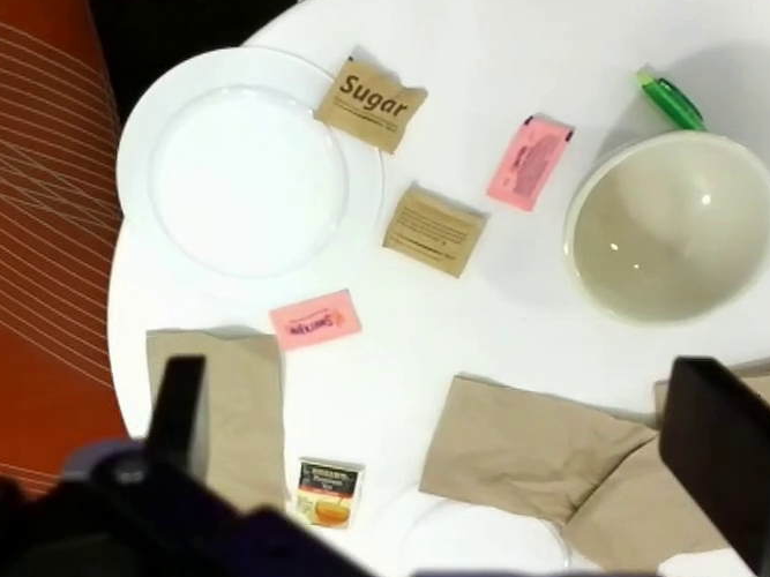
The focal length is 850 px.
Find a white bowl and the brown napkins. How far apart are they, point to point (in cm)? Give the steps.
White bowl: at (673, 232), depth ≈ 58.8 cm
Brown napkins: at (535, 444), depth ≈ 67.2 cm
Gap in the image plane ≈ 17.7 cm
Depth gap = 67.2 - 58.8 = 8.4 cm
Distance = sqrt(gap in the image plane^2 + depth gap^2) = sqrt(17.7^2 + 8.4^2) = 19.6 cm
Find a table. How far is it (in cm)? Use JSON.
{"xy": [510, 23], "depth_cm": 53.8}
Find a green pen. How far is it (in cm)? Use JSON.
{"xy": [673, 100], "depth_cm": 54.8}
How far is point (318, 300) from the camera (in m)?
0.63
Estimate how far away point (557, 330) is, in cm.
63.1
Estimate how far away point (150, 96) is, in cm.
55.1
